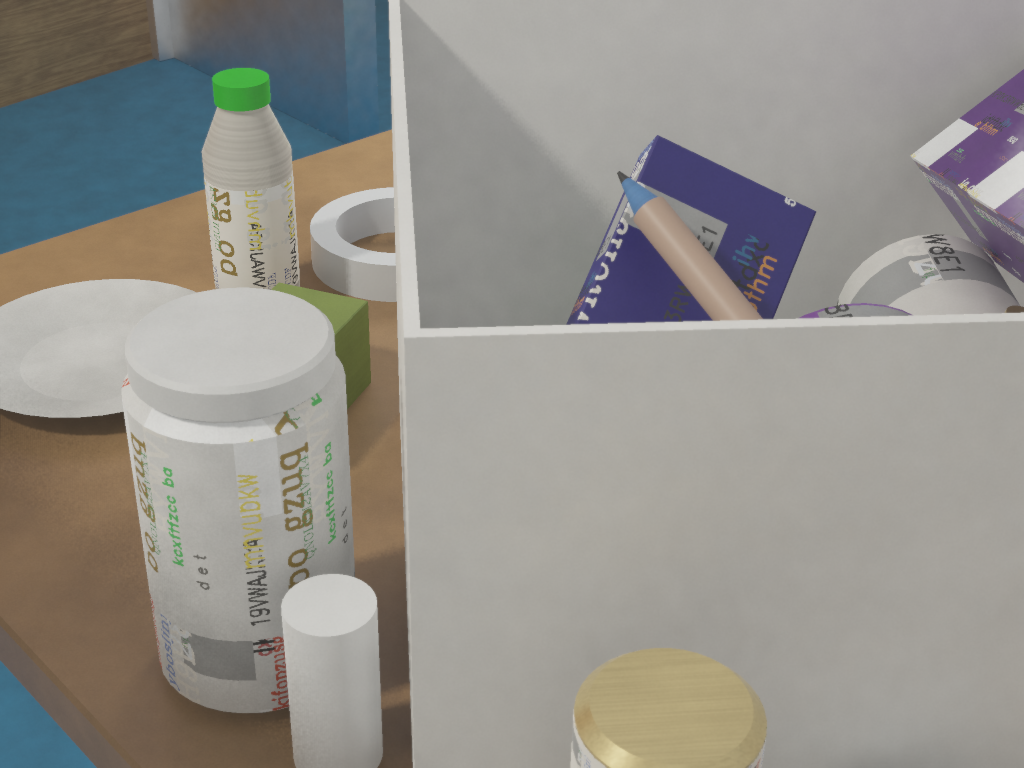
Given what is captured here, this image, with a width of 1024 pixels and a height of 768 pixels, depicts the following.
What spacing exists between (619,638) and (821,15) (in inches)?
13.30

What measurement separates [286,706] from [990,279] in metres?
0.35

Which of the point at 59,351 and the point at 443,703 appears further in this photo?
the point at 59,351

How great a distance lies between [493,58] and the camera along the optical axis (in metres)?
0.68

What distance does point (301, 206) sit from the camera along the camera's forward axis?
981 mm

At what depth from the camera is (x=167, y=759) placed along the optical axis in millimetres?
570

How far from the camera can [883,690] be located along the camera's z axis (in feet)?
1.62

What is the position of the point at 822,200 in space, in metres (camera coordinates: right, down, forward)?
(0.150, -0.089, 0.727)

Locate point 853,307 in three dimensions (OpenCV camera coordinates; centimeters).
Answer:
(12.7, -2.8, 55.9)

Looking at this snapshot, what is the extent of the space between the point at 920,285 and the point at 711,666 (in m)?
0.28

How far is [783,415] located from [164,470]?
0.734 feet

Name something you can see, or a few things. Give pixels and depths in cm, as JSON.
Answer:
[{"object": "cylinder", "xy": [333, 672], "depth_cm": 53.0}, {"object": "jar", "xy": [235, 482], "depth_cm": 52.5}]

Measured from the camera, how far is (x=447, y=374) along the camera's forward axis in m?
0.41

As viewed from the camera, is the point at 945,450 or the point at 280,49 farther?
the point at 280,49

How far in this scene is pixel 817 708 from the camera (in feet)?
1.62

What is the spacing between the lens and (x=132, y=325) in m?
0.84

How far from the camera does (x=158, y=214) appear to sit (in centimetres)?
96.8

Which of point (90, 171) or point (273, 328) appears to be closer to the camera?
point (273, 328)
